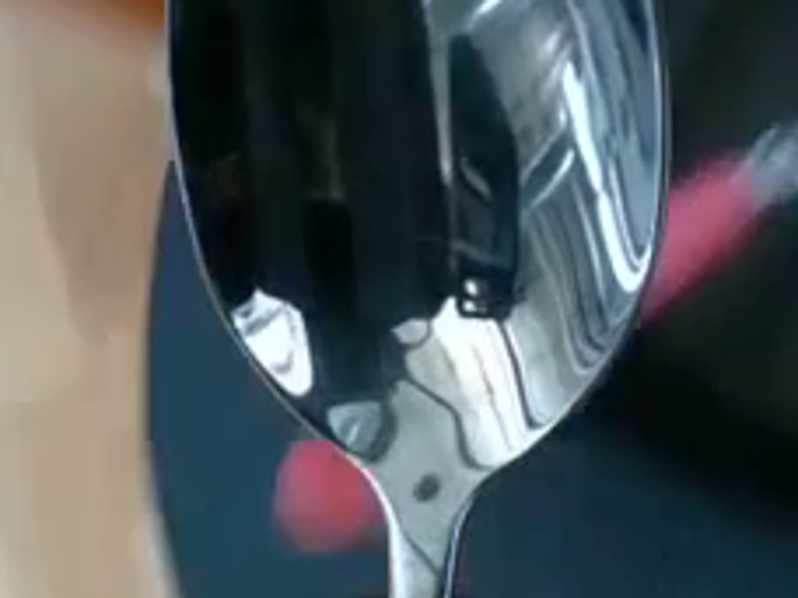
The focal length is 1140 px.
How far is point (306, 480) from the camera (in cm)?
29.1
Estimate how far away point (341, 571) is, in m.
0.286
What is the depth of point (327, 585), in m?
0.288
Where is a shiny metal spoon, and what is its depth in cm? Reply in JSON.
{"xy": [418, 47], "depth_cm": 9.6}
